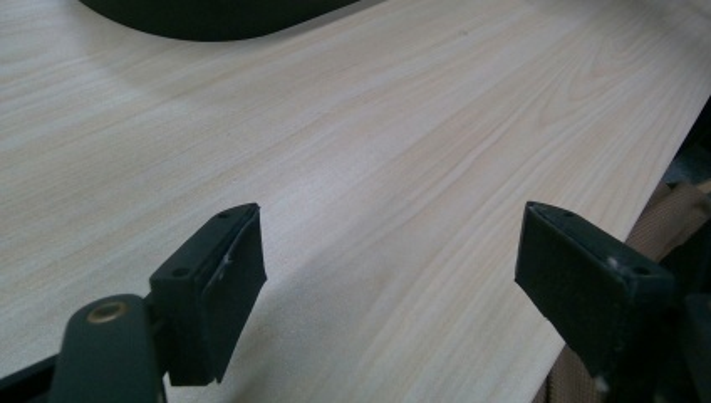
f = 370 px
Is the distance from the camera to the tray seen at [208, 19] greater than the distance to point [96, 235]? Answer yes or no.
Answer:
Yes.
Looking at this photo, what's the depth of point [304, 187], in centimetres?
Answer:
15.6 centimetres.
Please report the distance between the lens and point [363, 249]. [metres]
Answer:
0.149 metres.
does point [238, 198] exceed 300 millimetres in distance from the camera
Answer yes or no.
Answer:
No.
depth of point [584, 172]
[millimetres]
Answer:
203 millimetres.
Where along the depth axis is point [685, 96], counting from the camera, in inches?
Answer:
10.6 inches.
